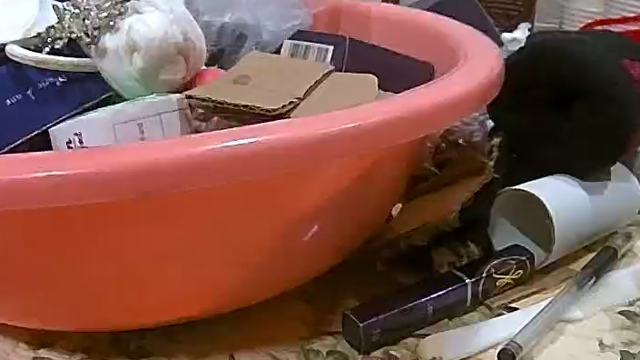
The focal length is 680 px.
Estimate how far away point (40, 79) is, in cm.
24.9
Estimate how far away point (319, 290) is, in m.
0.304
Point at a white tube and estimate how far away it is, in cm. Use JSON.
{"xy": [563, 205], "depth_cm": 30.6}
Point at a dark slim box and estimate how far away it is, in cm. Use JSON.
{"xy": [438, 296], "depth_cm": 27.9}
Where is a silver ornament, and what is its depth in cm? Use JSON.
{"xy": [96, 15], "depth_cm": 25.6}
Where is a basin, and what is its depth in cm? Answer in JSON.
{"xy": [111, 247], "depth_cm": 20.5}
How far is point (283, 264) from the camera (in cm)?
25.0
